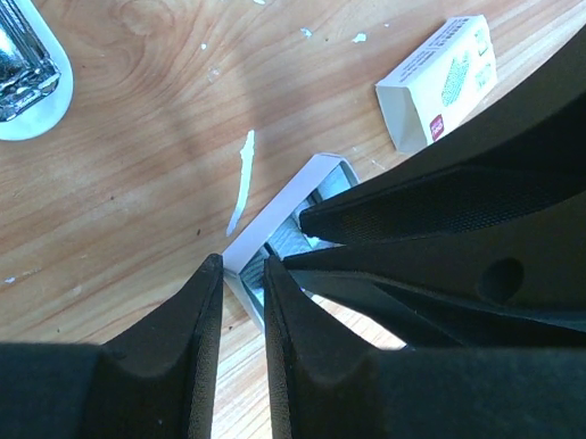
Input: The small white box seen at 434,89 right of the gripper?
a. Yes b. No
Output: a
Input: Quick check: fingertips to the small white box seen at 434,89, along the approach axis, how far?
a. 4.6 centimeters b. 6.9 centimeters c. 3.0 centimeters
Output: b
